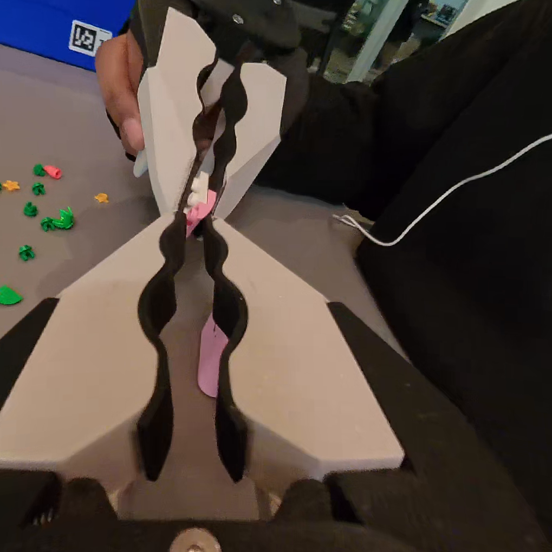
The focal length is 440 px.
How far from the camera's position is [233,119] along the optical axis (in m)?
0.19

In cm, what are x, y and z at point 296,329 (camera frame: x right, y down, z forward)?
(0.3, 1.0, 9.0)

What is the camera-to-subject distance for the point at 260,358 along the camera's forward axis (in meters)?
0.08

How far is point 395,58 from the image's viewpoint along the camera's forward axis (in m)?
4.75

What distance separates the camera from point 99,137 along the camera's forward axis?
0.35 metres

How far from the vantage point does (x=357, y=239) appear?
1.367 feet

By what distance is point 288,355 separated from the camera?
0.08m

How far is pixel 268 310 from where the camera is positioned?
0.09 meters

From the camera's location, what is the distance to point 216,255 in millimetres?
119

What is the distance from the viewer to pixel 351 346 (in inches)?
3.47
